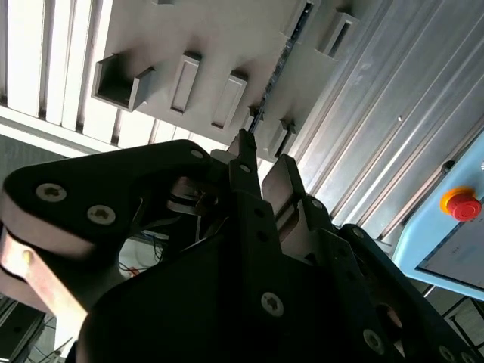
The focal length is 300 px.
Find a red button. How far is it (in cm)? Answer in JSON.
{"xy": [464, 207], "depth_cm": 30.7}
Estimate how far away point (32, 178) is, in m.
0.07
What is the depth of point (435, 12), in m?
0.26
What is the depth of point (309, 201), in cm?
12.9
